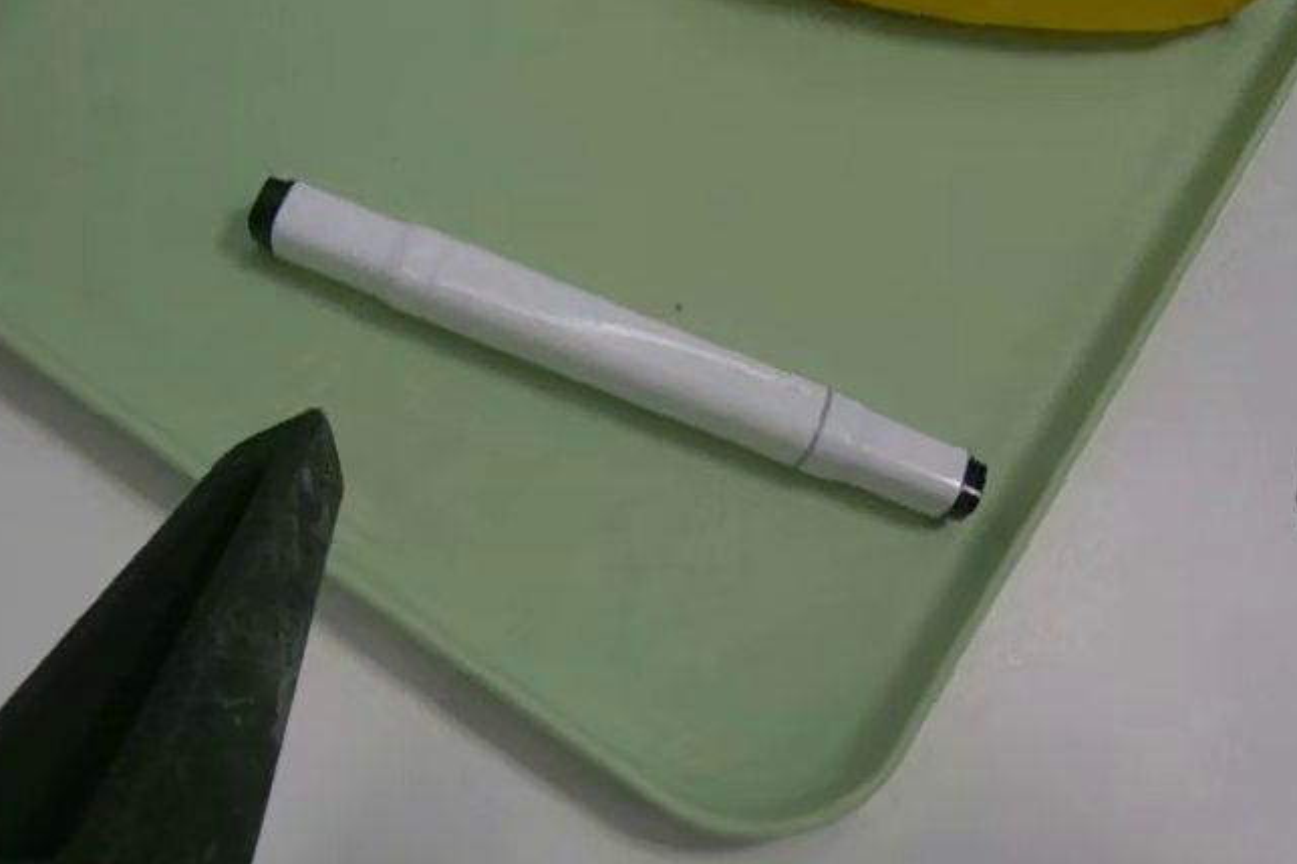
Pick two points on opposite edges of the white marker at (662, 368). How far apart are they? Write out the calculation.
Actual size ≈ 15.3 cm
Edges: (253, 205), (979, 495)
Apparent size = sqrt((979 - 253)^2 + (495 - 205)^2) = 782 px
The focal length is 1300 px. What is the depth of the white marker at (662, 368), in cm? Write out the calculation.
Depth = focal length * actual size / apparent size = 1300 * 15.3 / 782 = 25.4 cm
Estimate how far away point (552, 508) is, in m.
0.26
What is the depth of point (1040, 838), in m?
0.26
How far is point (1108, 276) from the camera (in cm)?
29.9
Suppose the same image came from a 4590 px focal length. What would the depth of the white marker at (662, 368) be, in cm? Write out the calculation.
Depth = focal length * actual size / apparent size = 4590 * 15.3 / 782 = 89.8 cm
